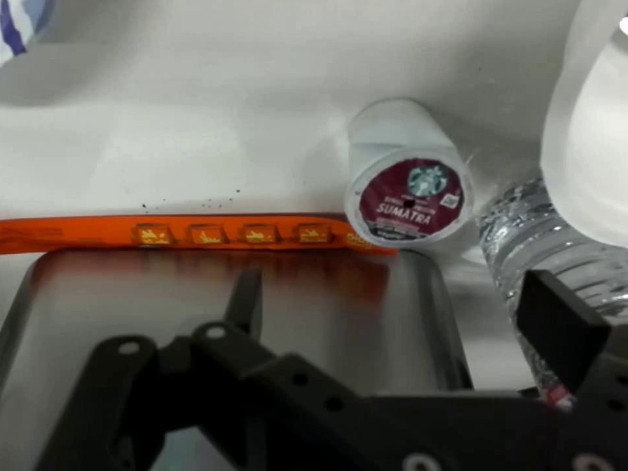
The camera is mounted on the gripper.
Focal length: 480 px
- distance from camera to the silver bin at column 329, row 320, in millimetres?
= 229
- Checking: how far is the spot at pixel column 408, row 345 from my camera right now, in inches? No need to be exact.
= 9
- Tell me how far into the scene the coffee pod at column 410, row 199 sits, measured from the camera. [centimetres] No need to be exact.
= 18
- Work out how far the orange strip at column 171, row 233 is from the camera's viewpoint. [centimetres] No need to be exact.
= 24
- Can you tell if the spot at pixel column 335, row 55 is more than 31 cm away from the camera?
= No.
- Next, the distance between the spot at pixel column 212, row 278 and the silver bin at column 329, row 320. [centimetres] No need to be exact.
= 6
